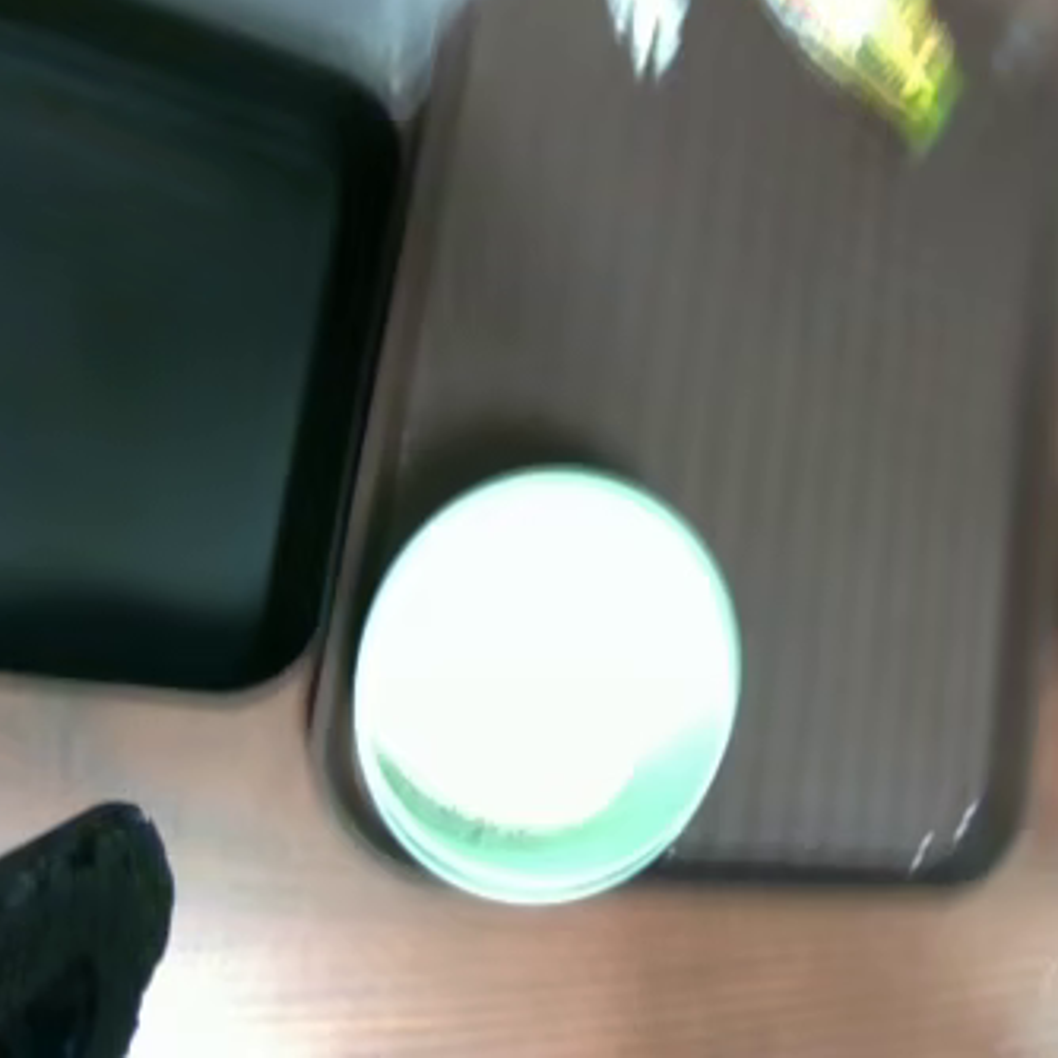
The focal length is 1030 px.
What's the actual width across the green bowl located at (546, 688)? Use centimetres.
Approximately 11.6 cm.

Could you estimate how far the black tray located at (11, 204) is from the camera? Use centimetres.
Approximately 28.7 cm.

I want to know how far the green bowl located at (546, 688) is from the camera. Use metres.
Approximately 0.336 m.

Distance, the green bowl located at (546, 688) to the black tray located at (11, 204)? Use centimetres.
Approximately 21.2 cm.

